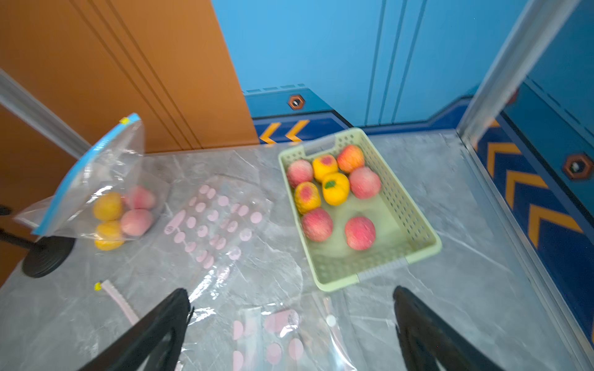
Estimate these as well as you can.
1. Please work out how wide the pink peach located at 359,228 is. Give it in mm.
54 mm
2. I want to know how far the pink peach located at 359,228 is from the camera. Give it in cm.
38.6 cm
